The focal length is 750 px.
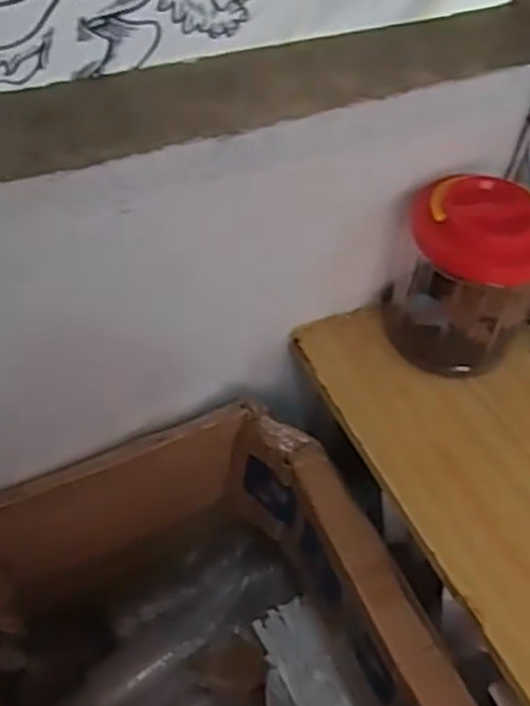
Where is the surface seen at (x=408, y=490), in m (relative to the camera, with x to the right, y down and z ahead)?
(0.135, 0.130, 0.715)

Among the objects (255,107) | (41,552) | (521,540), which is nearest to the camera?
(255,107)

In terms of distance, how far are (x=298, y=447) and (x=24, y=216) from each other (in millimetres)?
397

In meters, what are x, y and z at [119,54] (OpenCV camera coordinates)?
(-0.123, -0.252, 0.629)

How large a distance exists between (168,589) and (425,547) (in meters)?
0.472

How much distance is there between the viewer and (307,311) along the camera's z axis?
82.9 centimetres

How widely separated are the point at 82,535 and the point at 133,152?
52.7cm

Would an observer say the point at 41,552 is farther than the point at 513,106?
Yes

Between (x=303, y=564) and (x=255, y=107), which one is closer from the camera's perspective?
(x=255, y=107)

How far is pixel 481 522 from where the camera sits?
2.297ft

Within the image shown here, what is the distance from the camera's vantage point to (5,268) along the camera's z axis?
0.576m

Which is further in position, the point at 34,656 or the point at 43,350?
the point at 34,656

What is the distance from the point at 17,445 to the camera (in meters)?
0.726

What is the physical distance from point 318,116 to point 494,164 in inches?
10.08

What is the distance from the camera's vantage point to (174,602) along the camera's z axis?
41.31 inches

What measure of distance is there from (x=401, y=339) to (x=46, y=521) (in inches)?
17.75

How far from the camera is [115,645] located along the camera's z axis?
0.983 meters

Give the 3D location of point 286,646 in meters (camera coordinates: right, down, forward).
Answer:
(0.030, 0.404, 1.042)

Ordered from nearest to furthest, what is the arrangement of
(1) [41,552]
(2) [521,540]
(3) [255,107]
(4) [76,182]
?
1. (4) [76,182]
2. (3) [255,107]
3. (2) [521,540]
4. (1) [41,552]

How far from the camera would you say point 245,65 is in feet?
2.226

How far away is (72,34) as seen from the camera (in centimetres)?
59.5

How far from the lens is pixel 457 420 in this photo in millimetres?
775

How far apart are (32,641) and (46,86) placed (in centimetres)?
65.1
